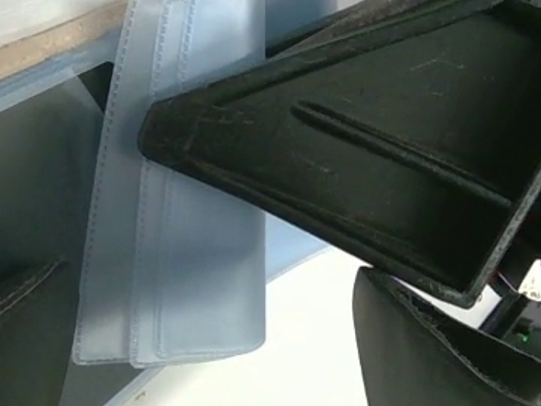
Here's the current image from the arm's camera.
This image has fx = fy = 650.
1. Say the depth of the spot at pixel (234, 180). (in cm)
14.0 centimeters
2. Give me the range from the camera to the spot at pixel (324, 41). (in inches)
5.4 inches
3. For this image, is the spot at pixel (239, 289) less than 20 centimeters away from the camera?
yep
